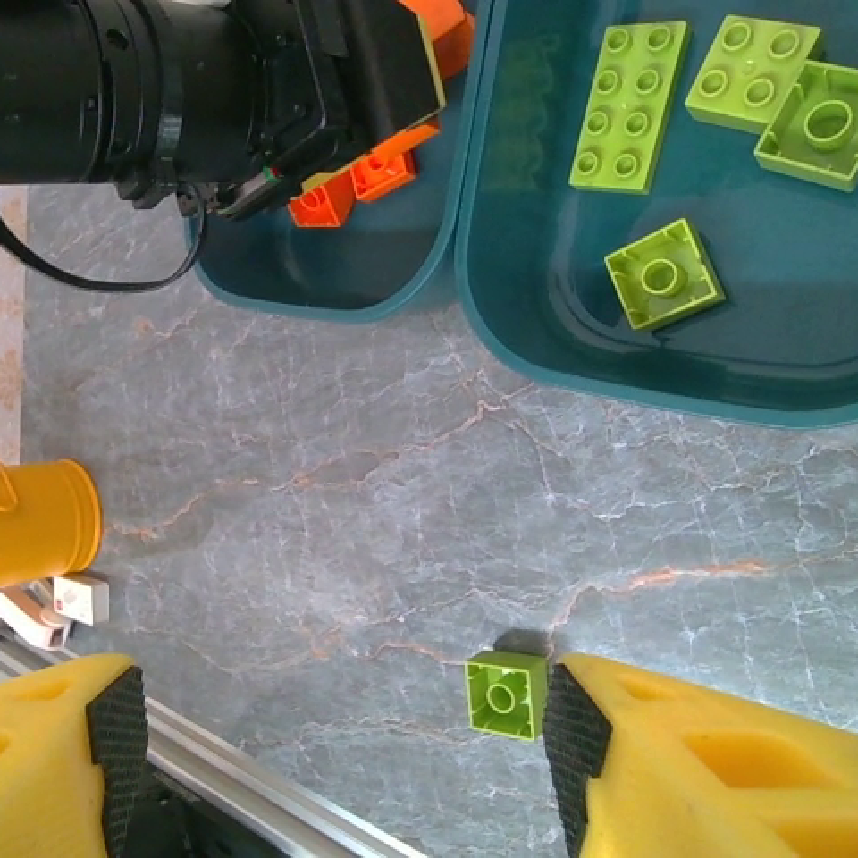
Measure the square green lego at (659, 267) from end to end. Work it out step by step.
Physical size: about 3.4 cm
Opposite edges: (647, 238), (681, 318)
Apparent size = sqrt((681 - 647)^2 + (318 - 238)^2) = 87 px
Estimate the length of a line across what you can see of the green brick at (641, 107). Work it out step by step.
Physical size: about 3.3 cm
Opposite edges: (590, 96), (669, 114)
Apparent size = sqrt((669 - 590)^2 + (114 - 96)^2) = 81 px
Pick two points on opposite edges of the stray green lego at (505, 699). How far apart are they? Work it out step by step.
Physical size: about 3.6 cm
Opposite edges: (505, 653), (505, 735)
Apparent size = 735 - 653 = 82 px
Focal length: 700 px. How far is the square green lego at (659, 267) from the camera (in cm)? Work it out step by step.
Distance = focal length * physical size / apparent size = 700 * 3.4 / 87 = 27.4 cm
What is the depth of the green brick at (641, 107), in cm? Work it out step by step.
Distance = focal length * physical size / apparent size = 700 * 3.3 / 81 = 28.5 cm
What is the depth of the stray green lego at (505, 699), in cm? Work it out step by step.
Distance = focal length * physical size / apparent size = 700 * 3.6 / 82 = 30.7 cm
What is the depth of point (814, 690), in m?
0.258
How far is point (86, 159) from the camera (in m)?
0.208
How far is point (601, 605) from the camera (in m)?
0.305
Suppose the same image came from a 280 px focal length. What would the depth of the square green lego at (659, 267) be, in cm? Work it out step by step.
Distance = focal length * physical size / apparent size = 280 * 3.4 / 87 = 10.9 cm
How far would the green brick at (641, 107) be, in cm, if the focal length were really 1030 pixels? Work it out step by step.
Distance = focal length * physical size / apparent size = 1030 * 3.3 / 81 = 42.0 cm
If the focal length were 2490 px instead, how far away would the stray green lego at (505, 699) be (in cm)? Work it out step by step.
Distance = focal length * physical size / apparent size = 2490 * 3.6 / 82 = 109.3 cm
